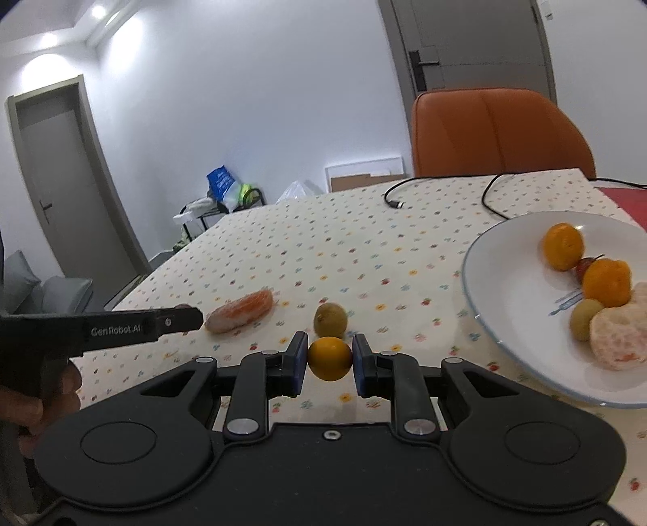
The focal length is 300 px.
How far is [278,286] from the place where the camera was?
12.00 inches

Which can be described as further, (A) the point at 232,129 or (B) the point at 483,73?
(A) the point at 232,129

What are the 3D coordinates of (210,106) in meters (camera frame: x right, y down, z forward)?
(-0.810, -1.074, 1.685)

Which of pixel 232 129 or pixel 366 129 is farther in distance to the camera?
pixel 232 129

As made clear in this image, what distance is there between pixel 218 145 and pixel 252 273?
183.6cm

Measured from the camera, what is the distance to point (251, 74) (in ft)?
4.956

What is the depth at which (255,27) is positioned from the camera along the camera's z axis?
52.43 inches

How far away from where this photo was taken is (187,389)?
0.227ft

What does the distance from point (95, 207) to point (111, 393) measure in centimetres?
268.2

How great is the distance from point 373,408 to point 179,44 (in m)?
2.341

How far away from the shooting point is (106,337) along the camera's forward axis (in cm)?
12.3

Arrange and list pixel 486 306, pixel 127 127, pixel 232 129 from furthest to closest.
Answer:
1. pixel 127 127
2. pixel 232 129
3. pixel 486 306

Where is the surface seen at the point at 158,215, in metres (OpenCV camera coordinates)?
(-1.536, -0.469, 2.332)

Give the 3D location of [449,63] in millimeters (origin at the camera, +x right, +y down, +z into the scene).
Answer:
(609, -1061, 1217)

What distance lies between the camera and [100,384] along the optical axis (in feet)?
0.725

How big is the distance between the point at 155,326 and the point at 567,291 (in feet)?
0.933

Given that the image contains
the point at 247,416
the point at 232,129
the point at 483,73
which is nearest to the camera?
the point at 247,416

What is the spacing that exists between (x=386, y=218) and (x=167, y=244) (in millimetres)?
2650

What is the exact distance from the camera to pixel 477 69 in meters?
1.187

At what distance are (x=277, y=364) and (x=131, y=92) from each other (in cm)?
270.6

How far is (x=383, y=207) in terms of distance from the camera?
426 millimetres

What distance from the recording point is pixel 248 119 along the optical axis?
1.687 m

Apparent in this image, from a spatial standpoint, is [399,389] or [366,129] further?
[366,129]
